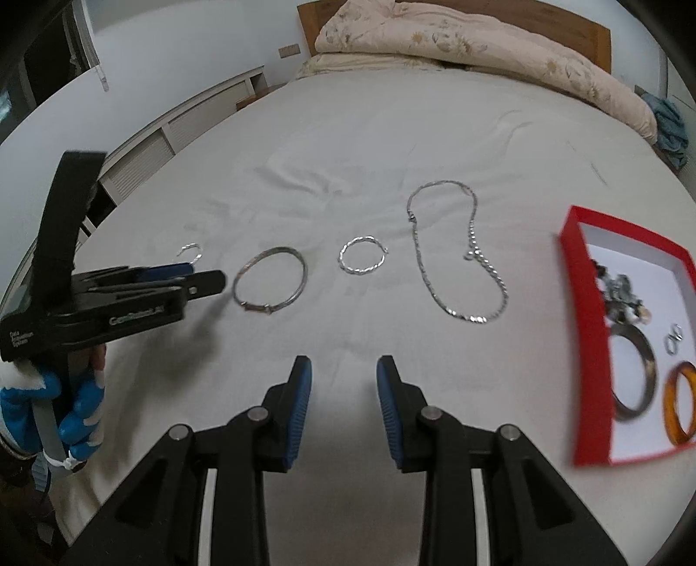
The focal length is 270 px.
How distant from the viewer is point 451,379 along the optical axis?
0.15 m

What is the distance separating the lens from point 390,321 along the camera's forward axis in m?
0.18

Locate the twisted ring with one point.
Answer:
(362,260)

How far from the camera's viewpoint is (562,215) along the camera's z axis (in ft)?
0.67

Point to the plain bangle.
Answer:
(270, 283)

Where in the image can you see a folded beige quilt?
[478, 57]

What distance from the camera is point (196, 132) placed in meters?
1.22

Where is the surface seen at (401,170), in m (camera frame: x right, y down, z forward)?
(0.067, -0.145, 0.288)

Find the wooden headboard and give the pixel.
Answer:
(587, 34)

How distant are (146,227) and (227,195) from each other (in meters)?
0.18

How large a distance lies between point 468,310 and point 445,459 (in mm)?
129

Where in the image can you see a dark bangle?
(635, 374)

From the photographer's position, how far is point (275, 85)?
1.50m

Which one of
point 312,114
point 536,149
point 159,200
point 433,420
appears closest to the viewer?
point 433,420

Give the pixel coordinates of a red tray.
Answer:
(583, 330)

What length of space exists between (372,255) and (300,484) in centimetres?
17.5

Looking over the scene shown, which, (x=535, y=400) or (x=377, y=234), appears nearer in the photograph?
(x=535, y=400)

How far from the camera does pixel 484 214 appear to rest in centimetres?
22.2

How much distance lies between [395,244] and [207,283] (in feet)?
0.50

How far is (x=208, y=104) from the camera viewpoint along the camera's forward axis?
1189 mm

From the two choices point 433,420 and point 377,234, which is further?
point 377,234

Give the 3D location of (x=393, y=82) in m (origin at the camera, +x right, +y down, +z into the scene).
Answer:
(0.154, -0.660, 0.636)

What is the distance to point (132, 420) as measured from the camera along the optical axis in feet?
0.53
